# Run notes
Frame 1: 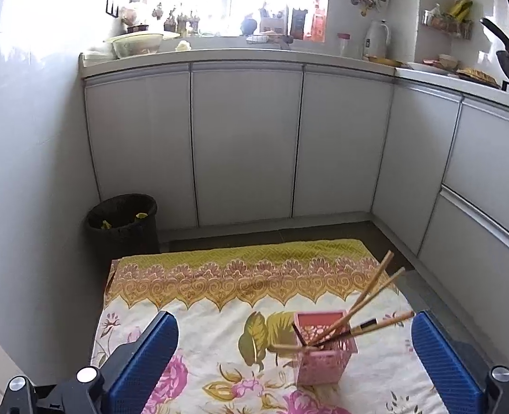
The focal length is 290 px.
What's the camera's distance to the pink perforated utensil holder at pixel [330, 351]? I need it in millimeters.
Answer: 323 millimeters
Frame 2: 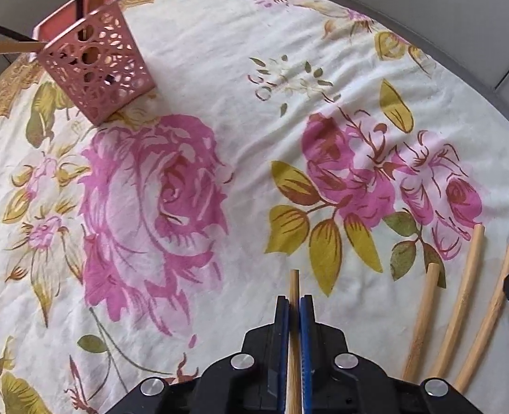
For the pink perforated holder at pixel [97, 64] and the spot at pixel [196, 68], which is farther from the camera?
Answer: the spot at pixel [196, 68]
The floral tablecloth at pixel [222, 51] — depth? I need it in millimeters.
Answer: 243 millimeters
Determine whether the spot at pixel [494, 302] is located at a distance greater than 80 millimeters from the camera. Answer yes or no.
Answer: yes
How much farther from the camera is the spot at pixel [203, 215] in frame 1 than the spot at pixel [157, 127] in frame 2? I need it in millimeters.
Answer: 957 millimeters
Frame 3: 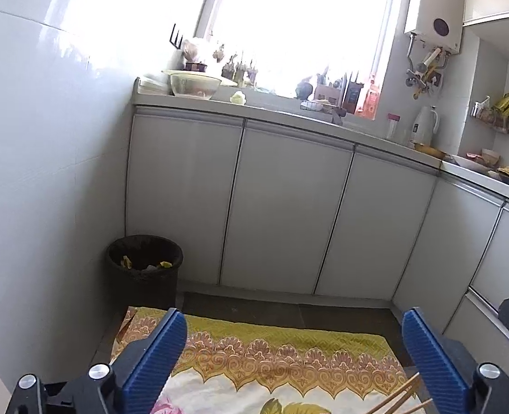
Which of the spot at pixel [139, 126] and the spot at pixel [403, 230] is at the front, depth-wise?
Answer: the spot at pixel [139, 126]
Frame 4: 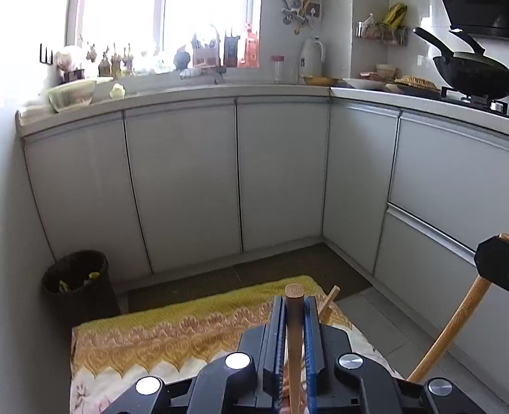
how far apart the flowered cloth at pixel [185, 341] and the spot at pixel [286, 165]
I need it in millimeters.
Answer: 825 millimeters
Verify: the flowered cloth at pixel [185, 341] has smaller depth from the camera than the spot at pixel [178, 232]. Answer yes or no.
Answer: yes
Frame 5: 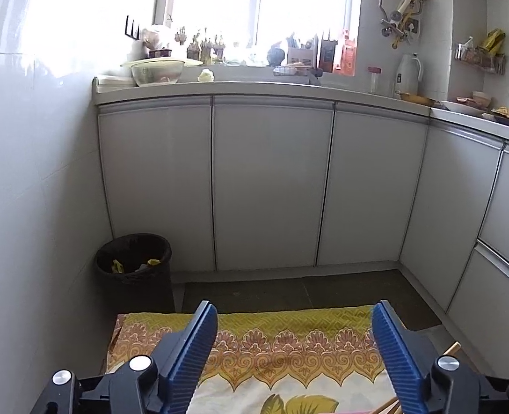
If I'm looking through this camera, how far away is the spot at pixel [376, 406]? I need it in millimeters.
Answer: 359 millimeters
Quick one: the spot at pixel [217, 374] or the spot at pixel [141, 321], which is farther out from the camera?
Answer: the spot at pixel [141, 321]
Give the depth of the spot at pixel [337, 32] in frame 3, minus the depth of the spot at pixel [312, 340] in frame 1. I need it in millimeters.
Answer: 1068 millimeters
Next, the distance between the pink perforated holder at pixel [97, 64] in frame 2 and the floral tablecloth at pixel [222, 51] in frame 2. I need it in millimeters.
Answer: 115 millimeters
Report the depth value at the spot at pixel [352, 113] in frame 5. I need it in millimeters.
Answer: 920 millimeters
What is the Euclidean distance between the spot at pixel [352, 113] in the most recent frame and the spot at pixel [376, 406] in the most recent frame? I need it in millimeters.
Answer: 873 millimeters
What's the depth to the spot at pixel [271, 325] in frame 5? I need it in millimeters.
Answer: 539 millimeters
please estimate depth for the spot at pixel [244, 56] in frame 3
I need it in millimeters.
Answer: 1436 millimeters
